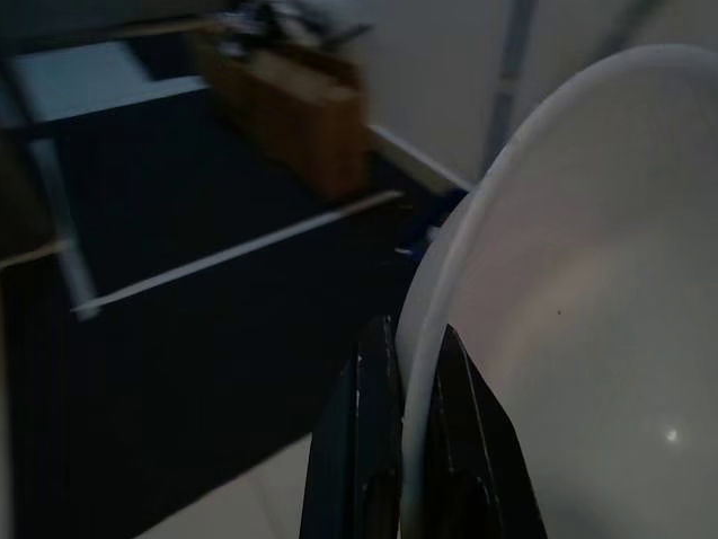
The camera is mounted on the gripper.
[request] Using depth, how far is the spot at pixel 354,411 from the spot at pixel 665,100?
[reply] 8.0 cm
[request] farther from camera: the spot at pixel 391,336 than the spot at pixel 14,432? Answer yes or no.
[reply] no
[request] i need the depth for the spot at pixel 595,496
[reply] 12.4 cm
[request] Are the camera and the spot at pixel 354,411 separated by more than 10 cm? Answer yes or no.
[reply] no
